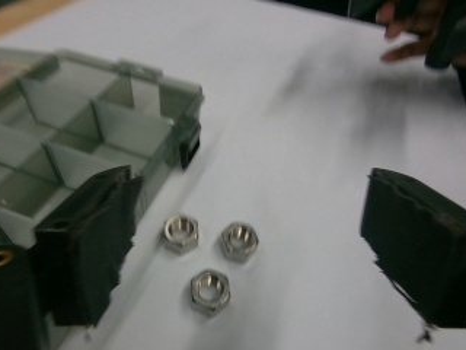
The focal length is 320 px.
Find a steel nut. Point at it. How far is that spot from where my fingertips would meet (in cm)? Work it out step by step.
Where the fingertips would meet: at (246, 196), depth ≈ 11.4 cm
Steel nut: at (238, 238), depth ≈ 19.9 cm
Forward = object depth - fingertip depth = 19.9 - 11.4 = 8.5 cm
Right of the fingertips ≈ 0.2 cm
Down from the fingertips ≈ 3.2 cm
Straight-line distance = √(forward² + right² + down²) = √(8.5² + 0.2² + 3.2²) = 9.1 cm
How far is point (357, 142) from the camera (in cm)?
28.4
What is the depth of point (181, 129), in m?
0.218
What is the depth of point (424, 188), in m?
0.082
